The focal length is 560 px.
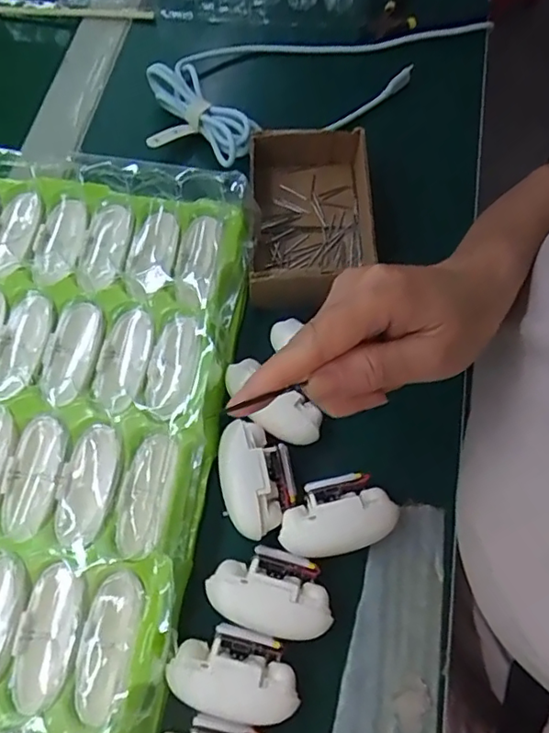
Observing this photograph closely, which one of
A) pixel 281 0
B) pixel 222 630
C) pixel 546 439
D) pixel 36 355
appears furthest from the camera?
pixel 281 0

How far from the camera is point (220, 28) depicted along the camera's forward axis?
1.536 ft

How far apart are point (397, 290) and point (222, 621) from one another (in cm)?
19.0

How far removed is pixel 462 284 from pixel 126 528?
213mm

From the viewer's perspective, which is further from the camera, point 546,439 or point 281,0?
point 281,0

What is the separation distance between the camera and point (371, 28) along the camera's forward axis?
47.3cm

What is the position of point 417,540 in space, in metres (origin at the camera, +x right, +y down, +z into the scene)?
(0.082, 0.099, 0.323)

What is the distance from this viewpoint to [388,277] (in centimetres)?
23.3

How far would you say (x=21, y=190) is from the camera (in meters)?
0.385

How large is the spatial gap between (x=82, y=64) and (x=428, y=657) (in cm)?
48.8

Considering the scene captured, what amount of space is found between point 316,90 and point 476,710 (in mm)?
466

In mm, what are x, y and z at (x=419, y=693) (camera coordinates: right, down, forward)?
(75, 170, 293)

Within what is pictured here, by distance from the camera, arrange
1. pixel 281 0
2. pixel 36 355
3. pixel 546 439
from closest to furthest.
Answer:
pixel 546 439 → pixel 36 355 → pixel 281 0

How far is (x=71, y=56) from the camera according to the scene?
45.8cm

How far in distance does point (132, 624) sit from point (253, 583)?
63 mm

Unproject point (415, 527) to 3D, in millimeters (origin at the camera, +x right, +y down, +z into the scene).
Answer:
(81, 93, 325)

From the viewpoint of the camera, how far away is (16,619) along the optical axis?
282 mm

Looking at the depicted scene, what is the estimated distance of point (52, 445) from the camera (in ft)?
1.028

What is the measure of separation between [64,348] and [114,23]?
307mm

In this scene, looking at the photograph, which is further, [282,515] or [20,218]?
[20,218]

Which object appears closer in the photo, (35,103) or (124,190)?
(124,190)

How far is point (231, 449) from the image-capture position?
1.061 ft

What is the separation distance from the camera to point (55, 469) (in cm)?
31.1
